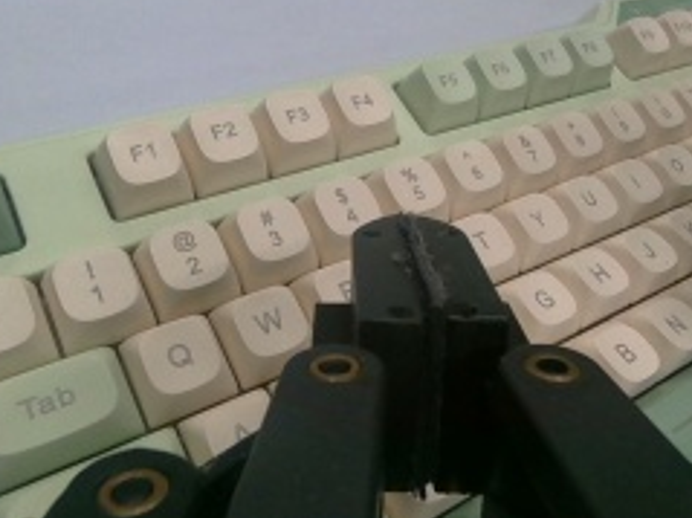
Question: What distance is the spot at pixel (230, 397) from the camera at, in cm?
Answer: roughly 12.1 centimetres

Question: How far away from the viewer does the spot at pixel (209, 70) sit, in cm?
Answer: roughly 21.4 centimetres

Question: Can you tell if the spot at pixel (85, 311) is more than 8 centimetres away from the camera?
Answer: yep

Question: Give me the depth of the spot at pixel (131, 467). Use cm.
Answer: roughly 6.1 centimetres

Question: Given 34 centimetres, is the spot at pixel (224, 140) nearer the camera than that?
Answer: yep

